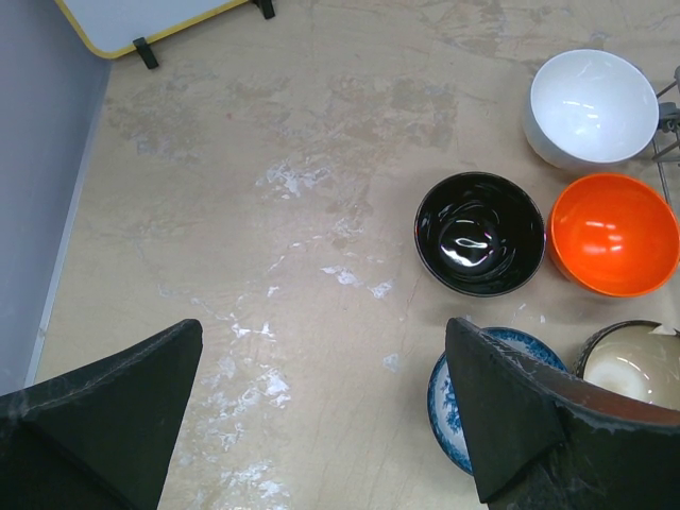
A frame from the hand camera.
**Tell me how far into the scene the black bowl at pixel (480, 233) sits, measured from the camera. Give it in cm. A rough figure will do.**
The z-distance from the camera to the black bowl at pixel (480, 233) is 39 cm.

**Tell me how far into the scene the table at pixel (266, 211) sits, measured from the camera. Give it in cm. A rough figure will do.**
The z-distance from the camera to the table at pixel (266, 211) is 42 cm.

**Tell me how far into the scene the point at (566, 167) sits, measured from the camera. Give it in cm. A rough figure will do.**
The z-distance from the camera to the point at (566, 167) is 39 cm.

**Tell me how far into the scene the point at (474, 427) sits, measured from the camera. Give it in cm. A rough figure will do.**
The z-distance from the camera to the point at (474, 427) is 12 cm.

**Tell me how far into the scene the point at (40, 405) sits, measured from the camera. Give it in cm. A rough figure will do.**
The z-distance from the camera to the point at (40, 405) is 7 cm.

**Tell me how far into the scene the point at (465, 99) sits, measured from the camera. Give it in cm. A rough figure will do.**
The z-distance from the camera to the point at (465, 99) is 45 cm.

